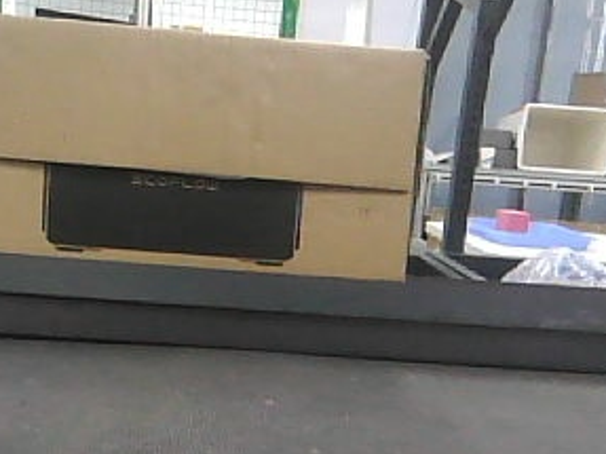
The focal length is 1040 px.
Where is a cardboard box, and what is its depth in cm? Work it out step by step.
Position in the image: (104, 142)
Edge pixels: (159, 261), (177, 32)
Apparent size = √((177 - 159)² + (261 - 32)²) = 230 px
Actual size ≈ 20.4 cm
Depth = focal length × actual size / apparent size = 1040 × 20.4 / 230 = 92.2 cm
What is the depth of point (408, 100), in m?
0.940
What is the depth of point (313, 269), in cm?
96.8
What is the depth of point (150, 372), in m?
0.866
